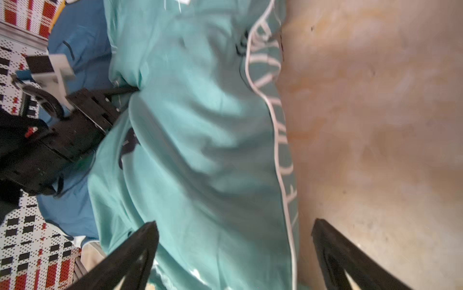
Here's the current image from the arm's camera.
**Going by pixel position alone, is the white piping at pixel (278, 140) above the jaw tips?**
Yes.

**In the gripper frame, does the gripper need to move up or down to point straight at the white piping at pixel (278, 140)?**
Up.

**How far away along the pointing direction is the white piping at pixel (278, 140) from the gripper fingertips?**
4.1cm.

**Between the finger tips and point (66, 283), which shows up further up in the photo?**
The finger tips.

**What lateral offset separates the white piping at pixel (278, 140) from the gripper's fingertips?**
Right by 3.2cm.

